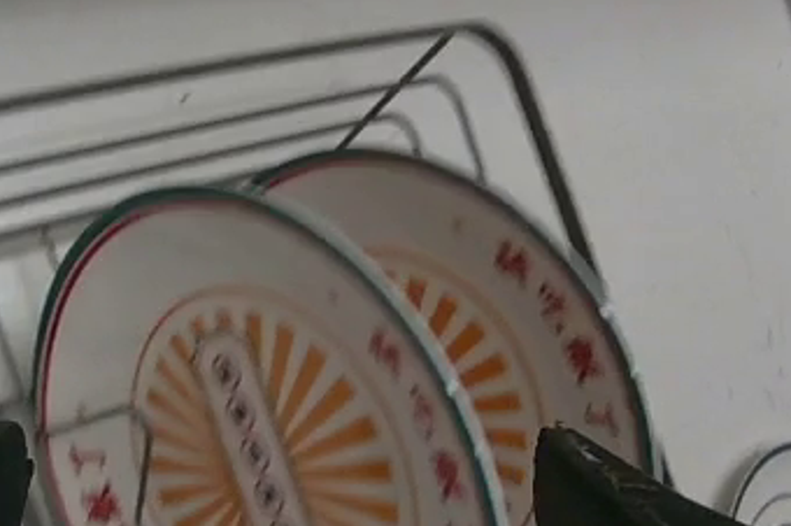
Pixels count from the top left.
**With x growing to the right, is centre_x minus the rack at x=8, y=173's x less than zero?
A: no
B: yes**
A

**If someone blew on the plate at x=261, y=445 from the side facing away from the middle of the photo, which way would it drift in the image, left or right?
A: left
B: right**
B

